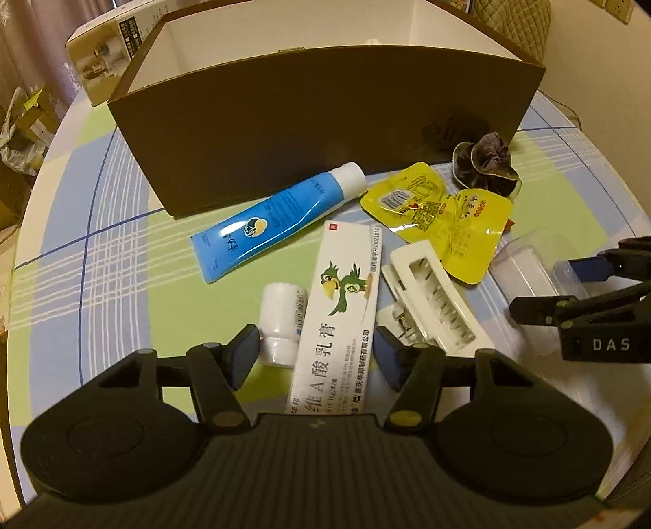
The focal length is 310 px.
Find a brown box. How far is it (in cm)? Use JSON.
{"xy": [236, 101], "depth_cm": 16.3}
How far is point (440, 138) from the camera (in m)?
0.235
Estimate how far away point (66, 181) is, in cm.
27.1
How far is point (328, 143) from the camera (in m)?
0.215
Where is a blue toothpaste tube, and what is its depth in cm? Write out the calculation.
Pixel: (222, 247)
Edge pixels: (198, 261), (364, 177)
Apparent size = √((364 - 198)² + (261 - 177)²) = 186 px
Actual size ≈ 14.0 cm
Depth = focal length · actual size / apparent size = 310 · 14.0 / 186 = 23.3 cm
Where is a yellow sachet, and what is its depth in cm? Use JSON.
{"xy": [464, 224], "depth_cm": 20.1}
